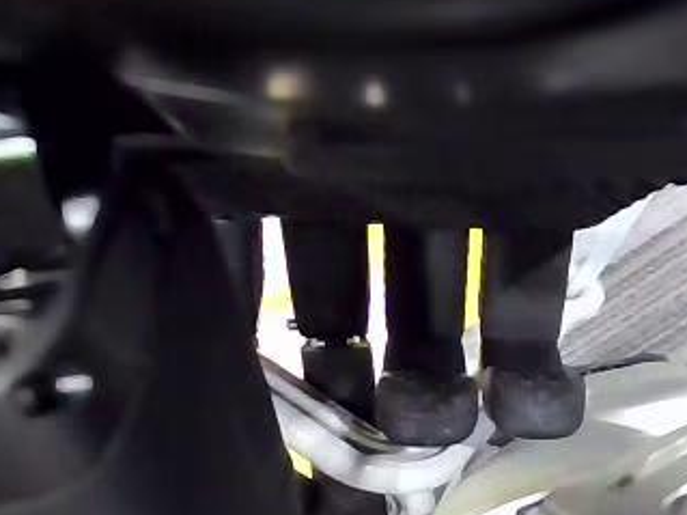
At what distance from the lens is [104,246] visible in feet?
0.181

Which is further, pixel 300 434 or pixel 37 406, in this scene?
pixel 300 434

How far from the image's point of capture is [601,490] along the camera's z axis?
15.4 centimetres

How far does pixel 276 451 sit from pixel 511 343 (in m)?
0.060

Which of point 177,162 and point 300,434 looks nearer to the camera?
point 177,162

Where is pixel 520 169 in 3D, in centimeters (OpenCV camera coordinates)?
(1.7, -0.8, 6.0)

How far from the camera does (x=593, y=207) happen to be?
0.072 metres

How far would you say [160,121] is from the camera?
5.7cm

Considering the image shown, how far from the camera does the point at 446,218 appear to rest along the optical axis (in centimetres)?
7.4

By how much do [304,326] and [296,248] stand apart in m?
0.017

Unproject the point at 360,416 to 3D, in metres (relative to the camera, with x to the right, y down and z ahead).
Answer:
(0.003, 0.032, 0.129)

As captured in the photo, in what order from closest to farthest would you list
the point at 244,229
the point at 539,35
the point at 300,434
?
the point at 539,35 → the point at 244,229 → the point at 300,434

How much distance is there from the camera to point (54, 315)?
52 millimetres

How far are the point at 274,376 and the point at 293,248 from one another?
2.5 centimetres

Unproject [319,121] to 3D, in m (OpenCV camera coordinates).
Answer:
(-0.002, -0.011, 0.054)

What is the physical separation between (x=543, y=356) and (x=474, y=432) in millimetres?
21

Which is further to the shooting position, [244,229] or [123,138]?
[244,229]

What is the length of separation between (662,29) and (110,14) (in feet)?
0.131

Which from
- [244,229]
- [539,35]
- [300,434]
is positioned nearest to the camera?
[539,35]

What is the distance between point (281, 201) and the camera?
68mm

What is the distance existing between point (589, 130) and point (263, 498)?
0.056m

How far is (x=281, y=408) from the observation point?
12.6 cm

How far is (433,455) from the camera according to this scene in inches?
4.72
